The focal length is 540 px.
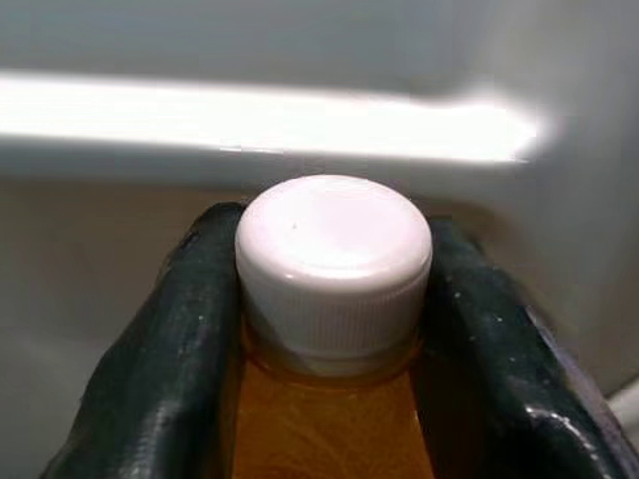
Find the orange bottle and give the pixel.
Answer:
(331, 458)

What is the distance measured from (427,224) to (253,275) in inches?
0.99

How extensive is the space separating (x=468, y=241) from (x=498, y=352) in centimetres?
2.1

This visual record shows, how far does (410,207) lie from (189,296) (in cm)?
3.3

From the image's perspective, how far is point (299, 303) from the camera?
71 mm

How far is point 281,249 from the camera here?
0.067m

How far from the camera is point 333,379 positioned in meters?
0.075

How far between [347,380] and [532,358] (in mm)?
25

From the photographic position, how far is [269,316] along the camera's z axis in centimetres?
7.4

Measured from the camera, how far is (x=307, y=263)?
0.223 feet

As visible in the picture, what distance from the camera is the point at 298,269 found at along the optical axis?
2.69 inches

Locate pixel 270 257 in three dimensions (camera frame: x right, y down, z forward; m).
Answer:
(-0.006, 0.002, 0.068)

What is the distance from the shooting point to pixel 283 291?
70 millimetres

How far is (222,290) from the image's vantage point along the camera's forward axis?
0.068 m

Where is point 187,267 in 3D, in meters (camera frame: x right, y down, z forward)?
(-0.017, 0.004, 0.067)
